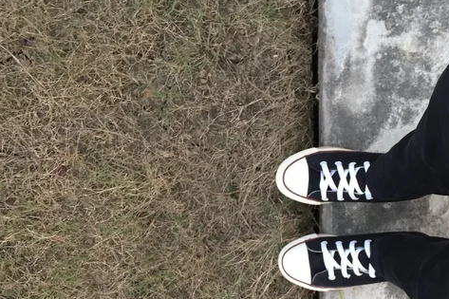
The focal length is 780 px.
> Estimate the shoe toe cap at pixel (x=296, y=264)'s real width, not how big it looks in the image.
0.2 feet
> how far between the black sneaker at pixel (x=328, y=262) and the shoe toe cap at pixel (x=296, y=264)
0.2 feet
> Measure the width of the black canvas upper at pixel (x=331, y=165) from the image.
0.3 feet
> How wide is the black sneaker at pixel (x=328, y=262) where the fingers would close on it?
0.3 feet
